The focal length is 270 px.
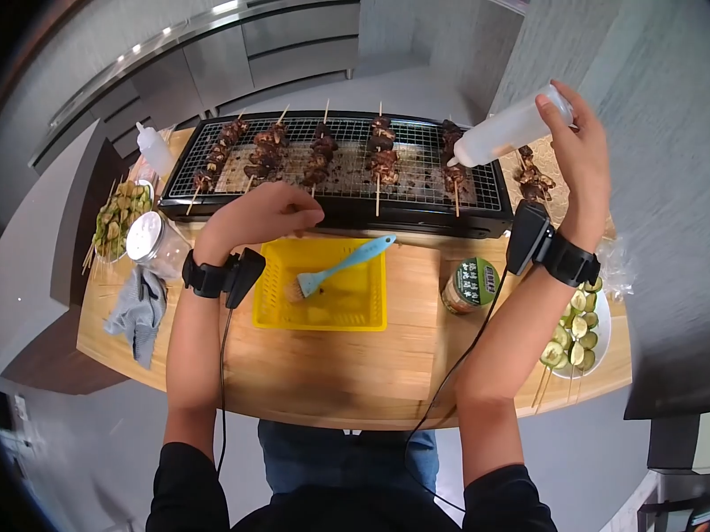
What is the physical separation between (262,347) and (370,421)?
0.575 ft

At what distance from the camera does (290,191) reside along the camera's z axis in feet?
0.92

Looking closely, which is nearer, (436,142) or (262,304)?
(262,304)

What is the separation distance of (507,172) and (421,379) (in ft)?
1.31

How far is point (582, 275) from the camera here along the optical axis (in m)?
0.17

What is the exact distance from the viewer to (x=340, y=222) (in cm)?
42.9

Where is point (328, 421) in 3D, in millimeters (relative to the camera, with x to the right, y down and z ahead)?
(-40, 210, 327)

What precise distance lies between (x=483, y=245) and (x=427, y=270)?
0.12 meters

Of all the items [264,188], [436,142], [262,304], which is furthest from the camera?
[436,142]

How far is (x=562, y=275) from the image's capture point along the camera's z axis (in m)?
0.18

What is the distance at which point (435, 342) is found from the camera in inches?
13.79

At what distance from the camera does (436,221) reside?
1.368 ft

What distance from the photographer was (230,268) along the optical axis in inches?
10.80

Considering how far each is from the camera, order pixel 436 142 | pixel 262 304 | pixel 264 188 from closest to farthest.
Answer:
pixel 264 188, pixel 262 304, pixel 436 142

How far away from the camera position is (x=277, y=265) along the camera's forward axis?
37.8cm

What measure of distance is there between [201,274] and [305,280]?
0.471 feet

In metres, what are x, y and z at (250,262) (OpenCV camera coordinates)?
(-0.116, -0.004, 0.286)

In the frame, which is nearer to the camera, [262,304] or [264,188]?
[264,188]

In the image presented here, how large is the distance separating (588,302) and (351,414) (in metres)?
0.42

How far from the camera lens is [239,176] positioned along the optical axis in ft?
1.54

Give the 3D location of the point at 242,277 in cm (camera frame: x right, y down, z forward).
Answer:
(-12.6, 1.3, 28.8)

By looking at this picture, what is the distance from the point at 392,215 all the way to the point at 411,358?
8.74 inches
